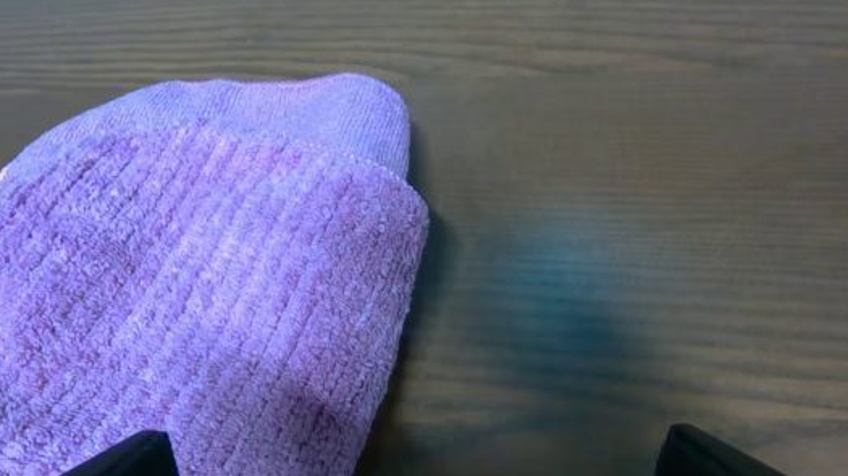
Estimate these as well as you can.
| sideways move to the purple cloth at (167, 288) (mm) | left by 73 |
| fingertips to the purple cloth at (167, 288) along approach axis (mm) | 71 |
